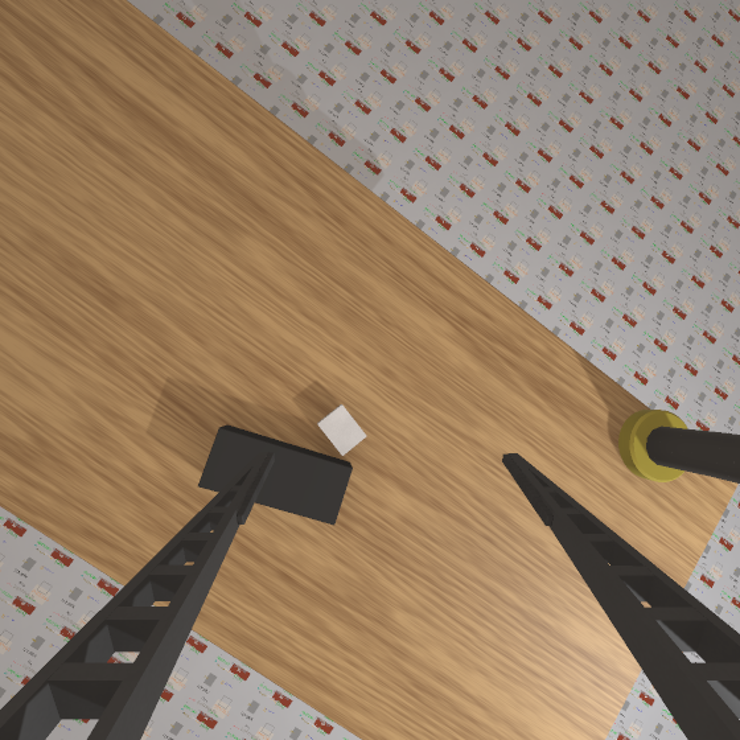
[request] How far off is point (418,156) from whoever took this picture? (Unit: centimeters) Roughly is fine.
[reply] around 127 centimeters
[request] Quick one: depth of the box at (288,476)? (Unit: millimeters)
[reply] around 372 millimeters
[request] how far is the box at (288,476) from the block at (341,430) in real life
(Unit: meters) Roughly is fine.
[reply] around 0.07 meters
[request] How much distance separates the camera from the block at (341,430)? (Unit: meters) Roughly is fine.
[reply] around 0.40 meters
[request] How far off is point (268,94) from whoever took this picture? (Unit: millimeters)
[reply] around 1207 millimeters
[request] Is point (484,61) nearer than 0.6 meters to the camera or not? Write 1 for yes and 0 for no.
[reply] 0
